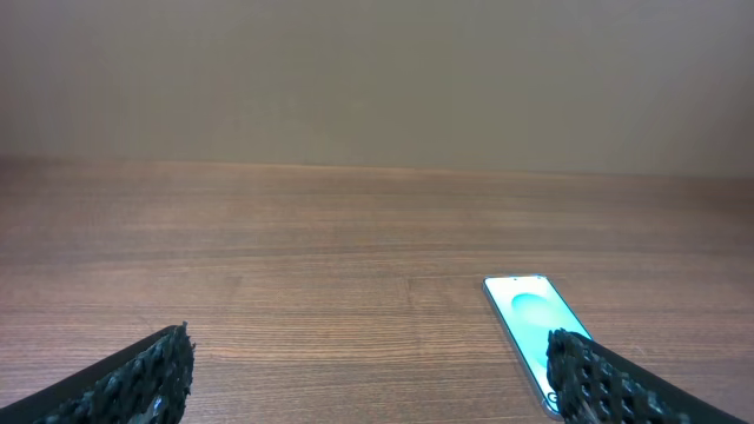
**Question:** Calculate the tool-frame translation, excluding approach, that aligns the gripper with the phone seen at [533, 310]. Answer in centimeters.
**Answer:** right: 14.3 cm, down: 16.2 cm

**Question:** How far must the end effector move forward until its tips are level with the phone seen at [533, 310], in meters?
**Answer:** 0.204 m

